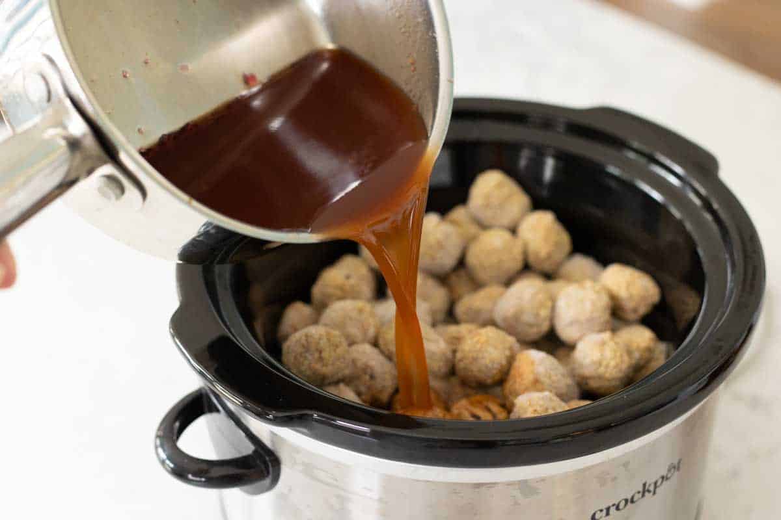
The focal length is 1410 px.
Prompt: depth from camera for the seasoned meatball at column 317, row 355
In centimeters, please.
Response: 67.2cm from the camera.

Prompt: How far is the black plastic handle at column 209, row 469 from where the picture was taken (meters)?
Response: It's 0.619m away.

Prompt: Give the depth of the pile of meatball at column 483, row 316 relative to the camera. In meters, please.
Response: The pile of meatball at column 483, row 316 sits about 0.755m away.

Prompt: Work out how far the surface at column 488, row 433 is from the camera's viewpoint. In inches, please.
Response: Maybe 22.3in.

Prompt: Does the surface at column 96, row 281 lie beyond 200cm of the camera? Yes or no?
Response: no

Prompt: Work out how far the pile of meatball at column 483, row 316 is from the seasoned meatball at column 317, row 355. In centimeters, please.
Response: ~11.9cm

